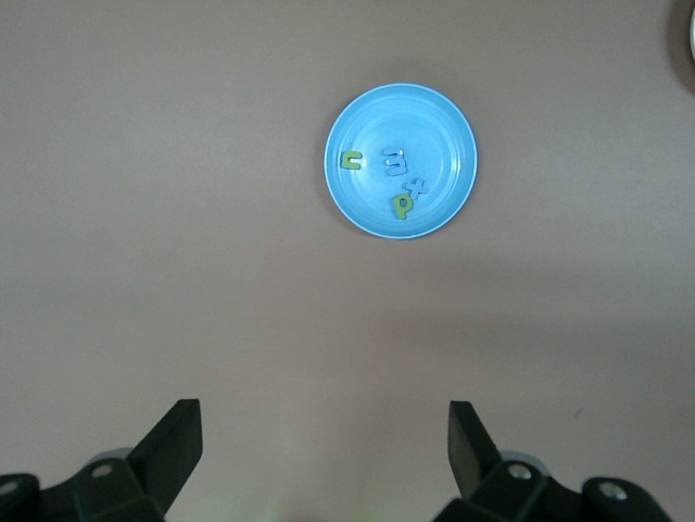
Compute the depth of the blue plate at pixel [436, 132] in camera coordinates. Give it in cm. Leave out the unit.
55.8
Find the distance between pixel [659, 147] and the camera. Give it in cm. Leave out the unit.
56.2
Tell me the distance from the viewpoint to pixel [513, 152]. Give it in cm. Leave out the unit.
56.8
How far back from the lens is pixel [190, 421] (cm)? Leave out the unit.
14.2
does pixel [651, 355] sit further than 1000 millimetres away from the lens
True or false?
False.
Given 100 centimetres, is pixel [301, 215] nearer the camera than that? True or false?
True.
